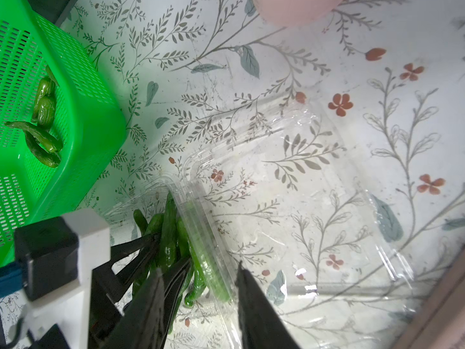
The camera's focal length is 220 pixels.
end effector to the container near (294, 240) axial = 8.8 cm
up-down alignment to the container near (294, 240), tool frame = 6.7 cm down
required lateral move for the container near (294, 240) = Right
